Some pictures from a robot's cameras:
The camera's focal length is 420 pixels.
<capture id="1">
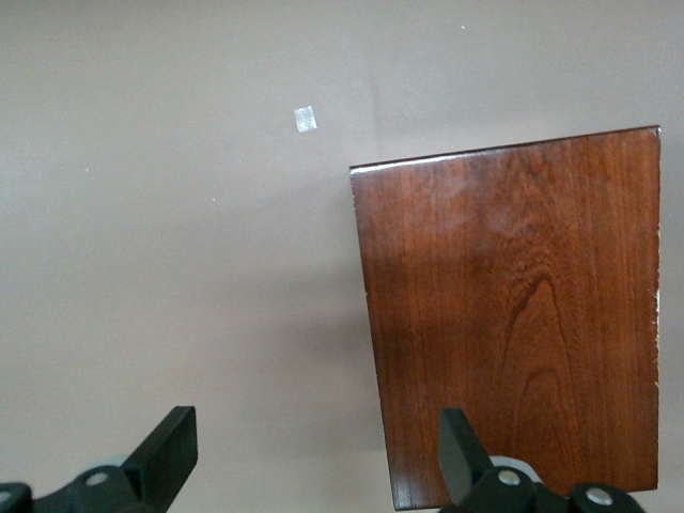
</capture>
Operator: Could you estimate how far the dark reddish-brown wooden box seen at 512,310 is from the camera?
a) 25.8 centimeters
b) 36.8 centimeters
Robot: b
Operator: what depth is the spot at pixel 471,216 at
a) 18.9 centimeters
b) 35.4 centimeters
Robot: b
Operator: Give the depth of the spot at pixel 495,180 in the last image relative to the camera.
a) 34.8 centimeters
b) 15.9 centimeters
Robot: a
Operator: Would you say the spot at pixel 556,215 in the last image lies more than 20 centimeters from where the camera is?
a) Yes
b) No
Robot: a
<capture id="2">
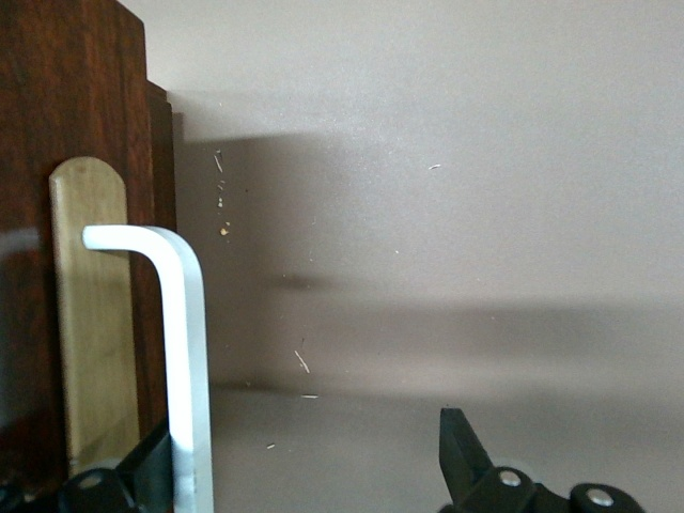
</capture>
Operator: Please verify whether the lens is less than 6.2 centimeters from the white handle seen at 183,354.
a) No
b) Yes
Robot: a
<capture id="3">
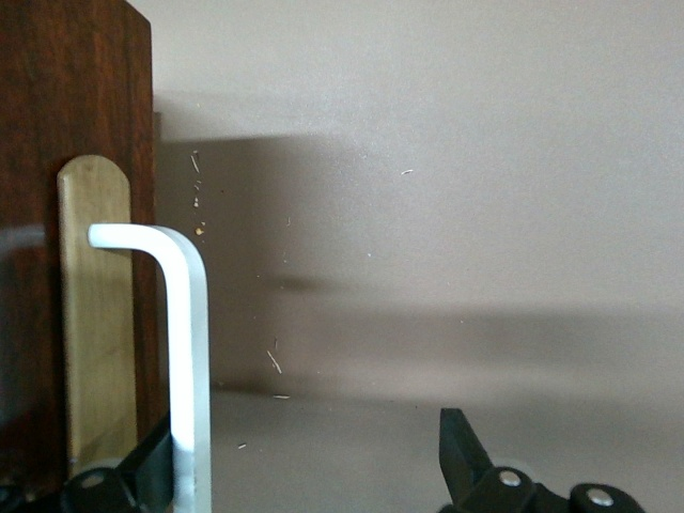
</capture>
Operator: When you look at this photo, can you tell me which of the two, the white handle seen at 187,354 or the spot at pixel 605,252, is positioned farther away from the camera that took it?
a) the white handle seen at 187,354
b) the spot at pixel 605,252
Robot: b
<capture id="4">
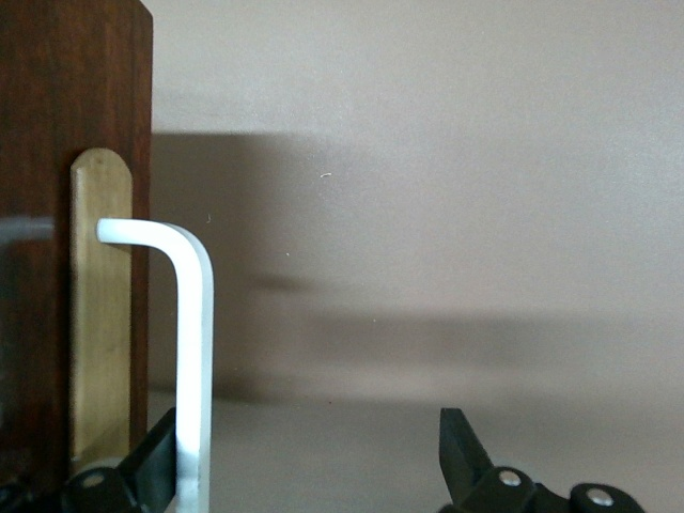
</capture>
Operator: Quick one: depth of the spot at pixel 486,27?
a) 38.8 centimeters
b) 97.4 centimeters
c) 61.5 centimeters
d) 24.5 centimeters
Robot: d
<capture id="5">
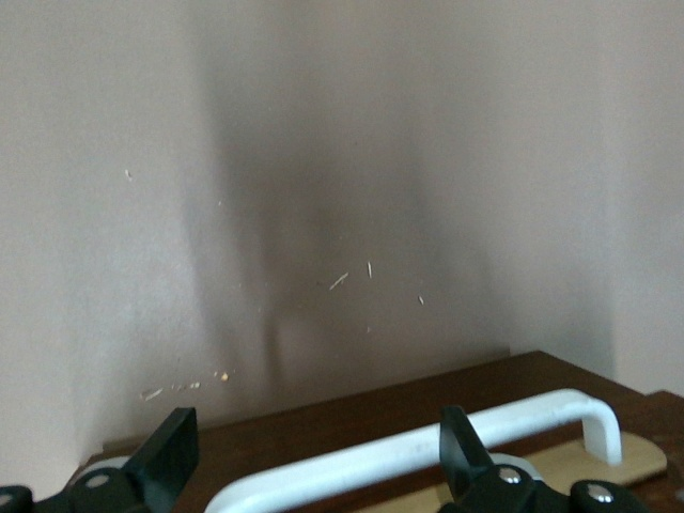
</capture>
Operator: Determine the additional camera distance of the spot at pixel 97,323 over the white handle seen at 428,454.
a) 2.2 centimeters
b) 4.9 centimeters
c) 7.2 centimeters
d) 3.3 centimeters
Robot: c
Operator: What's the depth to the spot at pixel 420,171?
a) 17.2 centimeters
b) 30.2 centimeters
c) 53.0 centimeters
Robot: b
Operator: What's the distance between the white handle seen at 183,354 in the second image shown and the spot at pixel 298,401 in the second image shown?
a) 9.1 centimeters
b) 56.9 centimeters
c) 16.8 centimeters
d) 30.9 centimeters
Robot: c
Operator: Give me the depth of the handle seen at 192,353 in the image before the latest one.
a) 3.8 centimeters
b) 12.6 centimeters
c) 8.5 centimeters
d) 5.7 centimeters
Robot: b
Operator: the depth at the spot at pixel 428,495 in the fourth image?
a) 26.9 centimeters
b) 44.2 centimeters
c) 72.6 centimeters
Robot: a
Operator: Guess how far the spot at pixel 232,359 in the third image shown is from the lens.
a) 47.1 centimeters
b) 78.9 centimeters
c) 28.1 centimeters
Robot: c
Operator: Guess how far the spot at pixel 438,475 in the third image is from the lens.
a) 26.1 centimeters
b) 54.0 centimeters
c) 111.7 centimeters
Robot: a
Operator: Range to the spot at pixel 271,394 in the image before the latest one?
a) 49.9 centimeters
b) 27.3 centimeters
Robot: b
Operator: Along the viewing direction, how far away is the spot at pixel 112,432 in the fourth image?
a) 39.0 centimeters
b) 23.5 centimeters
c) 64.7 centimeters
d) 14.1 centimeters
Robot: d
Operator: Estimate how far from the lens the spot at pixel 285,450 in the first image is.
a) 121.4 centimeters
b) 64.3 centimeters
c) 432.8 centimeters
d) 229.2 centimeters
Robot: b
